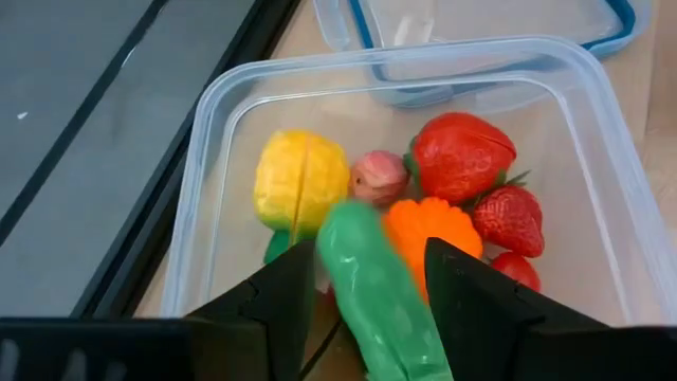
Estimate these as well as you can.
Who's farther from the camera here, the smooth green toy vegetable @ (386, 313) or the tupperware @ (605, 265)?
It would be the tupperware.

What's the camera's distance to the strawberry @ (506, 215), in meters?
0.152 meters.

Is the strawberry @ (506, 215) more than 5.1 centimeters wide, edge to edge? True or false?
False

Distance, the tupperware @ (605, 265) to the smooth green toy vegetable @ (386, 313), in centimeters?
Roughly 12.5 centimeters in a straight line.

